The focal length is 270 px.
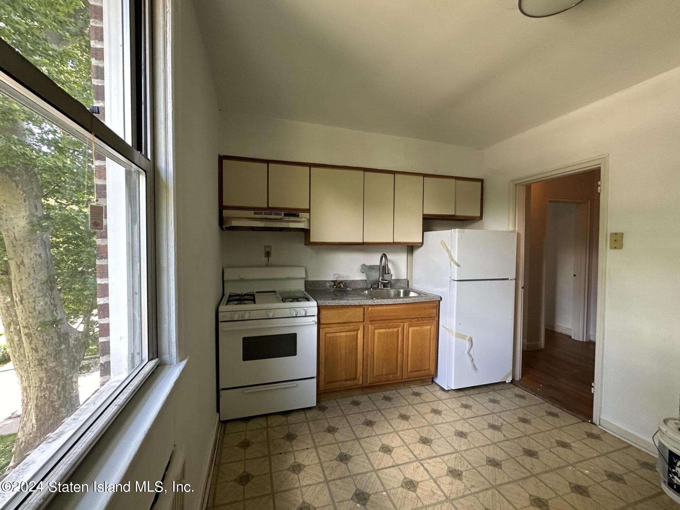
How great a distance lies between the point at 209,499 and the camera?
147 centimetres

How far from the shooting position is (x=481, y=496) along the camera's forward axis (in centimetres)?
150

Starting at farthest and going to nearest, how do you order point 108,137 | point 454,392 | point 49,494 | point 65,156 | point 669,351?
1. point 454,392
2. point 669,351
3. point 108,137
4. point 65,156
5. point 49,494

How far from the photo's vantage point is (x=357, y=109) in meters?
2.37

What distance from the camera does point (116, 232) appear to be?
2.73 feet

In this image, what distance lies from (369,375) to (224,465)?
1.31m

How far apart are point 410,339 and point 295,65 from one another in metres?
2.45

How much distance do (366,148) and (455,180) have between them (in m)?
1.08

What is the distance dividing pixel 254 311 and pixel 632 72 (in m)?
3.11

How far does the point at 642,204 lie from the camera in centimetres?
188

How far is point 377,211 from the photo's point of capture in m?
2.80

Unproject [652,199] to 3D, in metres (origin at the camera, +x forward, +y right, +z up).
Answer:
(1.84, 2.12, 0.37)

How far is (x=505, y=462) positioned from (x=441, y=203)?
7.55ft

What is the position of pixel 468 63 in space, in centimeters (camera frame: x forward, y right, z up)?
(173, 82, 123)

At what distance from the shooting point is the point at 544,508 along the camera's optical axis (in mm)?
1441

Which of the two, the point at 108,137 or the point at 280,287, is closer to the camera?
the point at 108,137

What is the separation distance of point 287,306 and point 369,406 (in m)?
1.15

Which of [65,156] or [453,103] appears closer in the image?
[65,156]

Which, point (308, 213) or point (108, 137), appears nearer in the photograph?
point (108, 137)

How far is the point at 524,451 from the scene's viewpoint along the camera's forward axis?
1.84 metres

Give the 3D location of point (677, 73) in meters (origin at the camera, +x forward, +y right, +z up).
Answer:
(1.72, 2.15, 1.15)

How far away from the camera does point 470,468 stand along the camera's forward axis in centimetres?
170

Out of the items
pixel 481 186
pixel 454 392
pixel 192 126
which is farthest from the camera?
pixel 481 186
